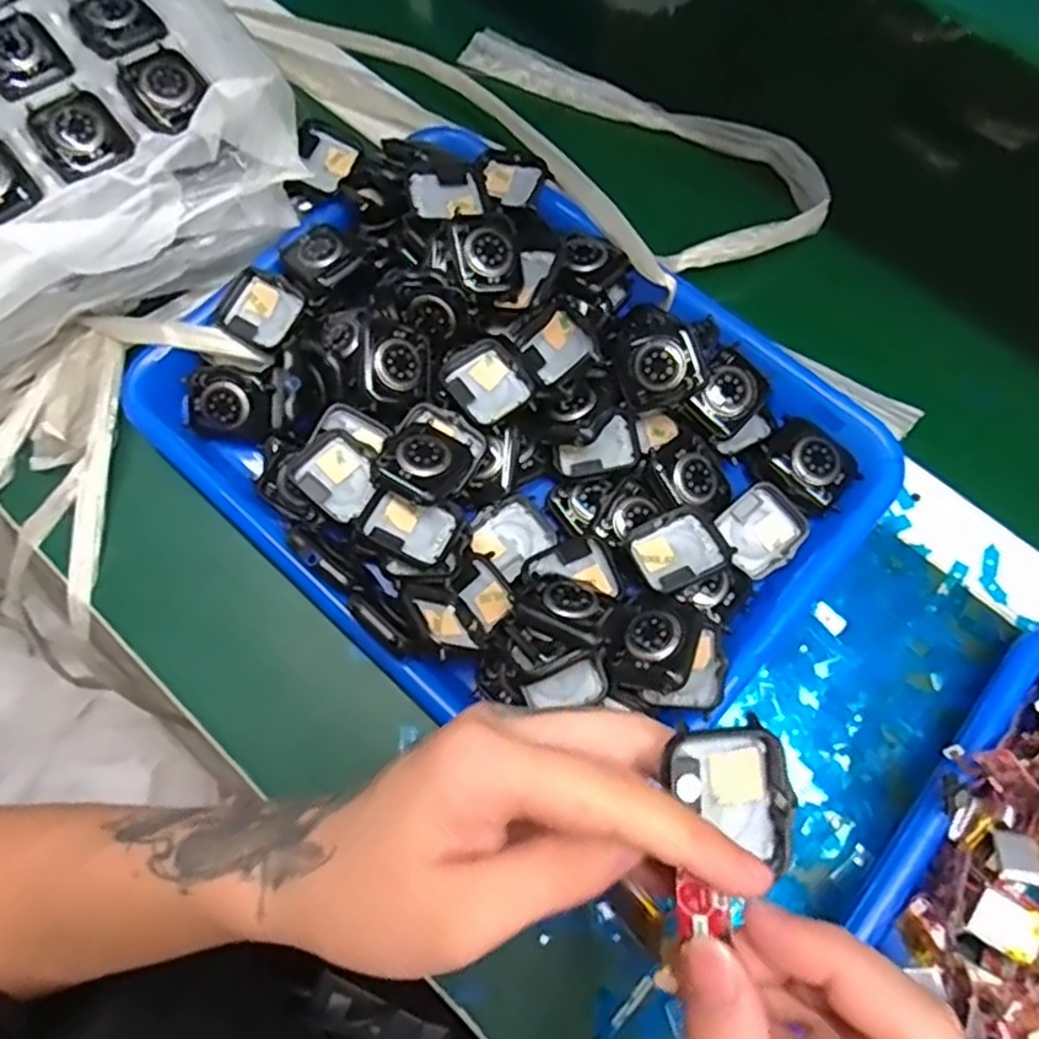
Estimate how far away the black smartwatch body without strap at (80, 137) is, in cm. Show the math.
Edge pixels: (58, 99), (100, 172)
Physical span ≈ 4.1 cm
Apparent span = √((100 - 58)² + (172 - 99)²) = 84 px
Focal length ≈ 740 px
Distance from the camera = focal length · physical span / apparent span = 740 · 4.1 / 84 = 36.1 cm
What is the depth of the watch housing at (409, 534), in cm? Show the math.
Edge pixels: (370, 511), (447, 551)
Physical span ≈ 4.0 cm
Apparent span = √((447 - 370)² + (551 - 511)²) = 87 px
Distance from the camera = focal length · physical span / apparent span = 740 · 4.0 / 87 = 34.0 cm
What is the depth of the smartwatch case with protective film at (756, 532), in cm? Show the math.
Edge pixels: (731, 562), (794, 505)
Physical span ≈ 4.2 cm
Apparent span = √((794 - 731)² + (562 - 505)²) = 85 px
Distance from the camera = focal length · physical span / apparent span = 740 · 4.2 / 85 = 36.6 cm
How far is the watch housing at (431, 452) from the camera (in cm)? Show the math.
Edge pixels: (454, 413), (406, 497)
Physical span ≈ 4.6 cm
Apparent span = √((454 - 406)² + (497 - 413)²) = 97 px
Distance from the camera = focal length · physical span / apparent span = 740 · 4.6 / 97 = 35.1 cm
